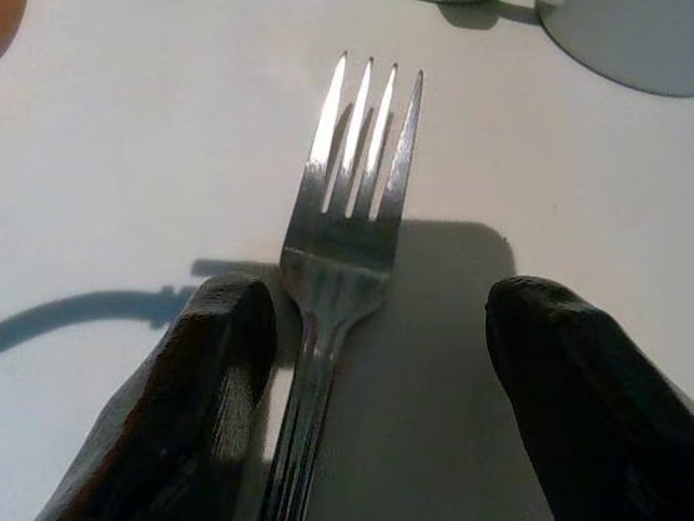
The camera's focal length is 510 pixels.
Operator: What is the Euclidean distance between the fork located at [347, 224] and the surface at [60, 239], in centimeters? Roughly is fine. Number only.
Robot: 6
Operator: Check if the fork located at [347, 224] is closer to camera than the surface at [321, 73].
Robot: Yes
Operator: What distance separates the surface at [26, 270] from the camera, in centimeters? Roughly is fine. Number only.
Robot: 10
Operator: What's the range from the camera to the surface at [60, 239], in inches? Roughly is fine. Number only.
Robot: 4
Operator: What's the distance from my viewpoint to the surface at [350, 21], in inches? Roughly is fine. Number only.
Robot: 7
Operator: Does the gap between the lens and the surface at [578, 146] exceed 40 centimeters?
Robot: No
